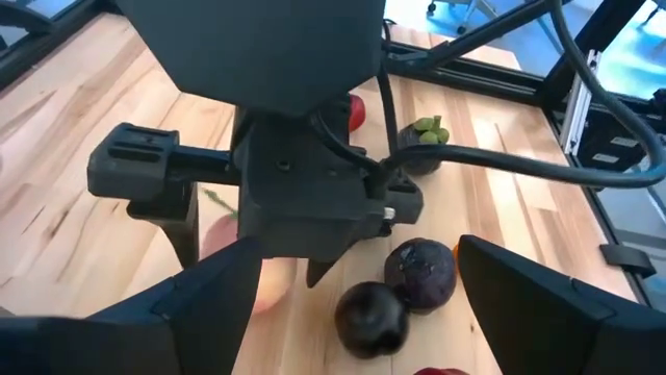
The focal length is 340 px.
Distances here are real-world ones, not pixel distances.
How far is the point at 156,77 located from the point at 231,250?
43.3 centimetres

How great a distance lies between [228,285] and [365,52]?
2.68 inches

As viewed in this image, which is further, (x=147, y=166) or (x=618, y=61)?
(x=618, y=61)

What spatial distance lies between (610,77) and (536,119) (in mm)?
2859

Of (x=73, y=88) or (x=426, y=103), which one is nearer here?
(x=73, y=88)

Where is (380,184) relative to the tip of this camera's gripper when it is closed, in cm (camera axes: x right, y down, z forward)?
(0.9, -2.2, 3.3)

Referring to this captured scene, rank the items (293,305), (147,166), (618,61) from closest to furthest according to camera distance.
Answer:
(147,166) → (293,305) → (618,61)

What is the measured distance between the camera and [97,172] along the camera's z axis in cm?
14.7

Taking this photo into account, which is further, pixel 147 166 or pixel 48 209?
pixel 48 209

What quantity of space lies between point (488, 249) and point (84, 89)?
0.479m

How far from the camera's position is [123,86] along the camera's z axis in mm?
412

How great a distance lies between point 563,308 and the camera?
0.065m

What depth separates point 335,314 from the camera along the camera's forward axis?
0.263 metres

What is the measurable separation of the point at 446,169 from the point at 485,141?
0.100 metres

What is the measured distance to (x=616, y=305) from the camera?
6.3 centimetres

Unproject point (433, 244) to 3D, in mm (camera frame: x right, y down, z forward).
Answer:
(83, 45, 287)

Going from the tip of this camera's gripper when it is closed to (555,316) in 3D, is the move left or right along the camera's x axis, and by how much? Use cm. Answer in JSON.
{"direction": "right", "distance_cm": 3.4}

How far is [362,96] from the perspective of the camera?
0.492m

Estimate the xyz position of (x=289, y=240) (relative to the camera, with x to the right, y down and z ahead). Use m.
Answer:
(-0.018, 0.019, 0.134)

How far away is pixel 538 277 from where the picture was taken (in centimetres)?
7.4

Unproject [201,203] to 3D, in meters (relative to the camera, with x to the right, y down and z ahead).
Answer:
(-0.131, 0.012, 0.329)

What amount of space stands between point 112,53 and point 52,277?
1.062 feet

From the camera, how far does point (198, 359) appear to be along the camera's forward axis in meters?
0.066

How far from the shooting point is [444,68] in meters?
0.558

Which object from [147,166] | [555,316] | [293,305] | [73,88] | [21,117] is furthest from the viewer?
[73,88]

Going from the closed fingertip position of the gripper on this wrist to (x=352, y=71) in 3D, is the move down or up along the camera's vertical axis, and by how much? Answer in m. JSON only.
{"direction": "up", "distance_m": 0.052}

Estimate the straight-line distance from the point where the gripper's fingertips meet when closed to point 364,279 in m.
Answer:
0.212
